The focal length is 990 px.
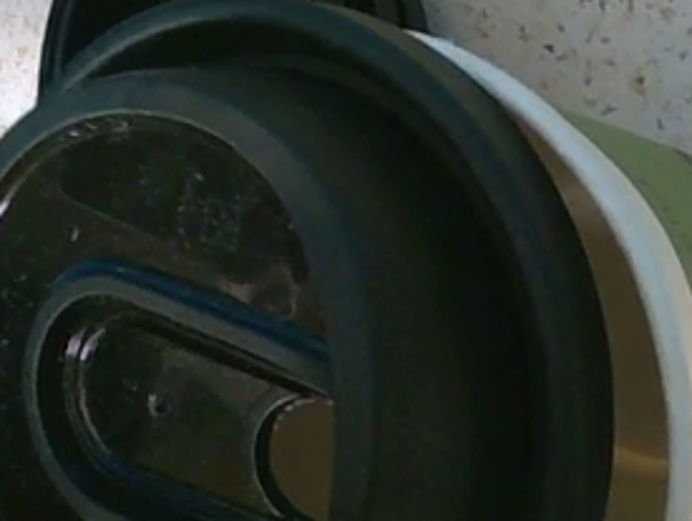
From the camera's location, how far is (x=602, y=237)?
96mm

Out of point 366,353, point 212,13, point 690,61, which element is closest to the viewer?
point 366,353

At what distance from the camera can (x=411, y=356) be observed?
86 mm

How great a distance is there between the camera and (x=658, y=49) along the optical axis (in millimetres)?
199

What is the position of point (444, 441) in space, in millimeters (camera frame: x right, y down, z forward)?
(9, 16, 87)

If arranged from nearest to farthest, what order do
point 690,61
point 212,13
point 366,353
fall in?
1. point 366,353
2. point 212,13
3. point 690,61

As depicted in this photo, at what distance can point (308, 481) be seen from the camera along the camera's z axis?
0.339 feet

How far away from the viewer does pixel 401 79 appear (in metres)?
0.098

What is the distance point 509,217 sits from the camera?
9.3cm

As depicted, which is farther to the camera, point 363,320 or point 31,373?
point 31,373

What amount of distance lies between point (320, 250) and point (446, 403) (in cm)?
1.8

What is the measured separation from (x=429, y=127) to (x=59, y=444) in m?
0.055

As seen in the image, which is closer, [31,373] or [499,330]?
[499,330]

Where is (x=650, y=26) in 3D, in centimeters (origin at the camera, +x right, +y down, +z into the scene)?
(6.3, -4.9, 20.0)

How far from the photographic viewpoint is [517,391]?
0.093m

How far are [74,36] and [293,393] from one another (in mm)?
163

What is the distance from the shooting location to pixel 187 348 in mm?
110

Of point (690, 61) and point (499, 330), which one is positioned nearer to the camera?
point (499, 330)

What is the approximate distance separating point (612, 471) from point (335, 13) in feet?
0.179

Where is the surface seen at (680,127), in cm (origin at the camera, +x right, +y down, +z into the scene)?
(6.9, -2.7, 19.7)

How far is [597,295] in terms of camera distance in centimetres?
9.3
